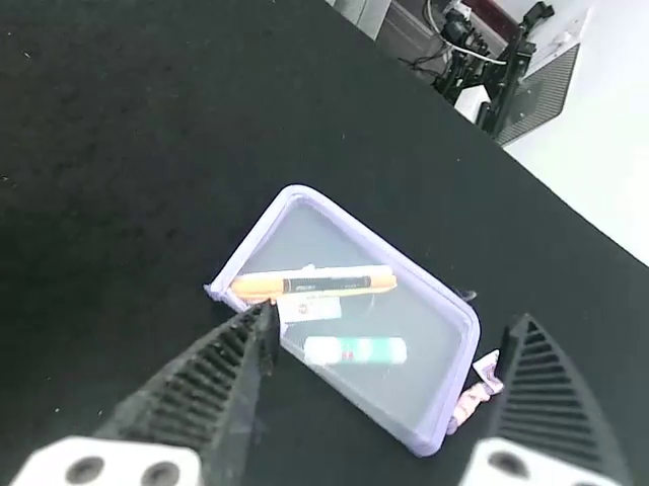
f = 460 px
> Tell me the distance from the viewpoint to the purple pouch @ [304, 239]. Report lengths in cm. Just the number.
36.8
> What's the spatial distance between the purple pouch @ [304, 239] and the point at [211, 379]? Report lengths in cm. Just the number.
27.1
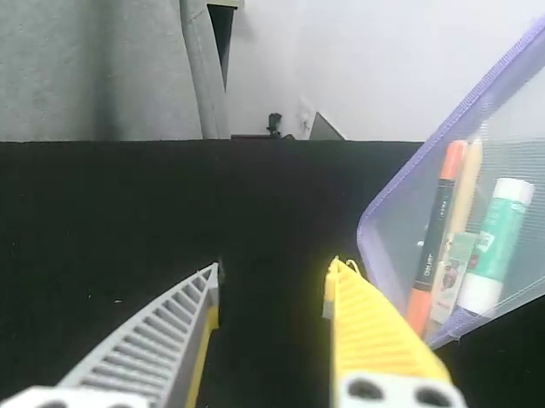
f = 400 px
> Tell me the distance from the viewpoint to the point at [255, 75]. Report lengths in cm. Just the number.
170.0
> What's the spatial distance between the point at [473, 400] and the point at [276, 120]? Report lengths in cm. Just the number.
156.5
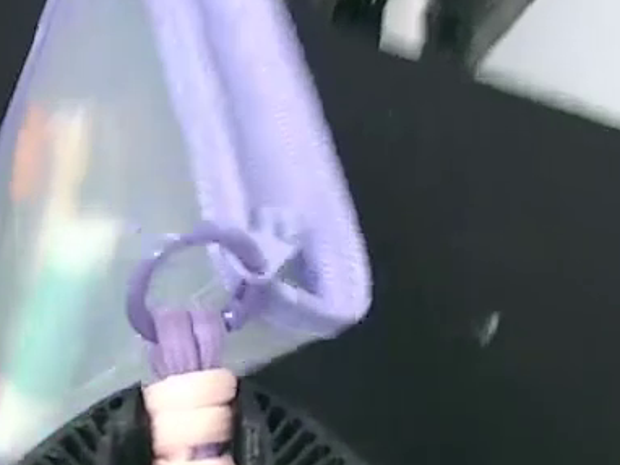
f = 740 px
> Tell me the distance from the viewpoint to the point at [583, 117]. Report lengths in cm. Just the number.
45.1
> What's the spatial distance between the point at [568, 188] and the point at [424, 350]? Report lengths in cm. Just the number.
13.7
